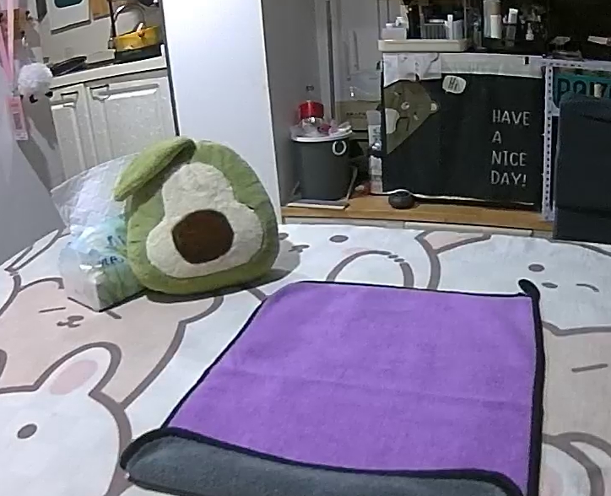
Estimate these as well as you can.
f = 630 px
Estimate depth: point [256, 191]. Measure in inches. ~29.0 inches
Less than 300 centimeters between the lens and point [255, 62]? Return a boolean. true
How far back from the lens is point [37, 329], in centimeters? ~69.7 centimeters
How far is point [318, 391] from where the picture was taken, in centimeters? ~51.1 centimeters
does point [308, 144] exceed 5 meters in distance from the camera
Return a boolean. false
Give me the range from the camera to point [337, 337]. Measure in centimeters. ~58.8 centimeters
